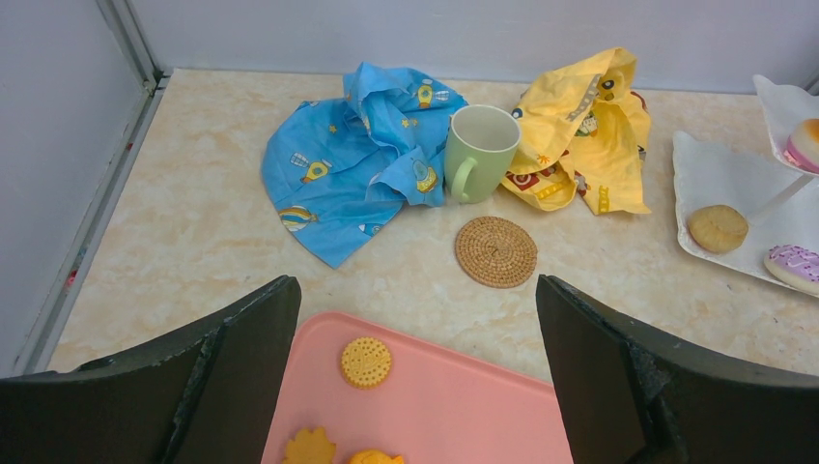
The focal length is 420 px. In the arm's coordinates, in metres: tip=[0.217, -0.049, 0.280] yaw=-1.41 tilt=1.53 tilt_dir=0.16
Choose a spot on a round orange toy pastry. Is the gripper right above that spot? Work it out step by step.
Round orange toy pastry: pixel (365, 357)
Spot straight below the gripper: (384, 443)
Error right in the image ≈ -0.021 m
Error up in the image ≈ 0.071 m
Image right, in the arm's axes = (cos(yaw), sin(yaw)) = (cos(-1.41), sin(-1.41)) = (0.160, -0.987)
Image up, in the arm's axes = (-sin(yaw), cos(yaw)) = (0.987, 0.160)
Move = error right × image right + error up × image up = -0.021 × (0.160, -0.987) + 0.071 × (0.987, 0.160) = (0.067, 0.032) m
Goal = tip + move = (0.217, -0.049) + (0.067, 0.032) = (0.284, -0.017) m
Distance to move = √(0.067² + 0.032²) = 0.074 m
Lined up (within 0.02 m)? 0.074 ≥ 0.02, so no
